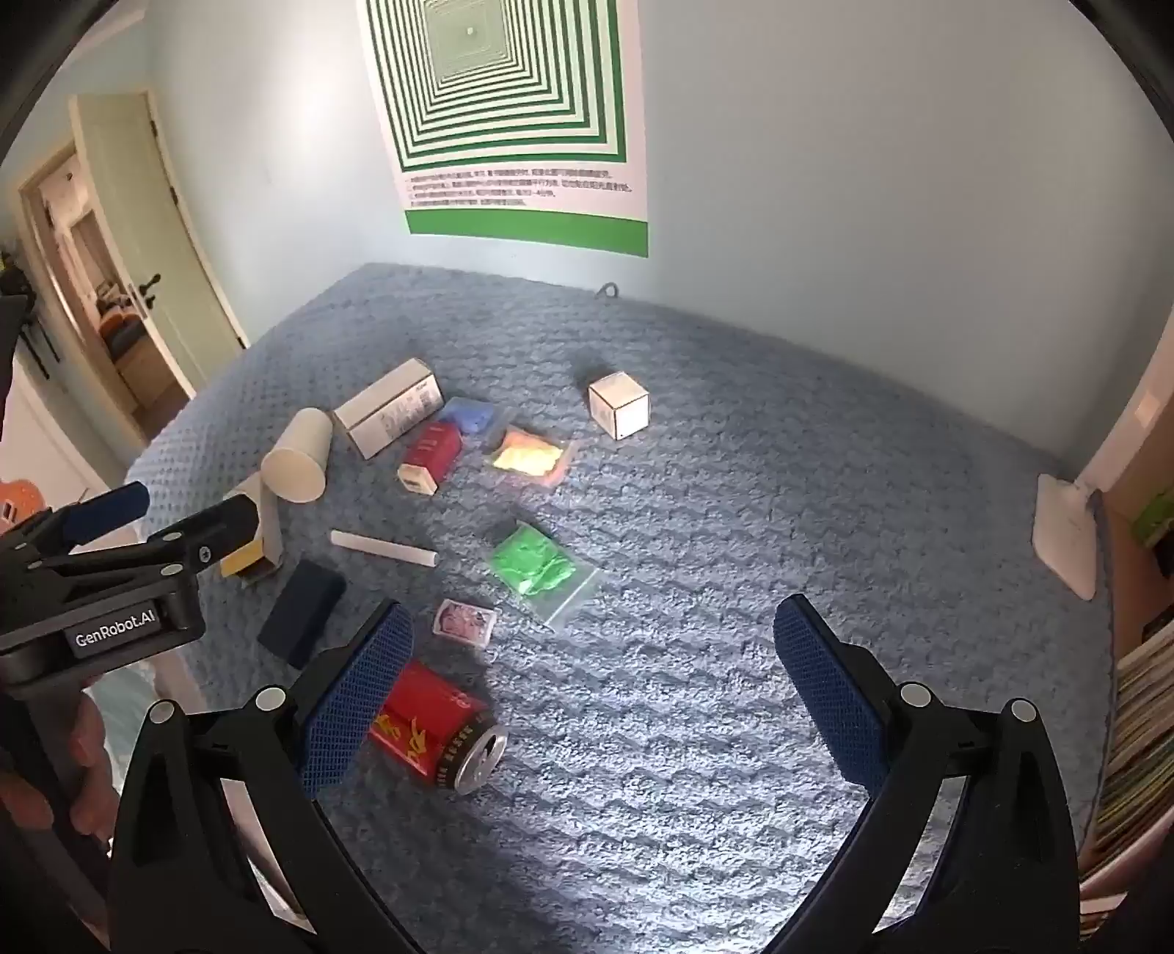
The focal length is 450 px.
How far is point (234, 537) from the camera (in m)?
0.11
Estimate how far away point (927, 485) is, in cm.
32.8
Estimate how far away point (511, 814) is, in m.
0.21
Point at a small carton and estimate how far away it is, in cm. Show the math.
Pixel: (617, 402)
Edges: (605, 377), (635, 432)
Apparent size = sqrt((635 - 605)**2 + (432 - 377)**2) = 63 px
True size ~ 5.4 cm
Distance from the camera = focal length * true size / apparent size = 450 * 5.4 / 63 = 38.6 cm
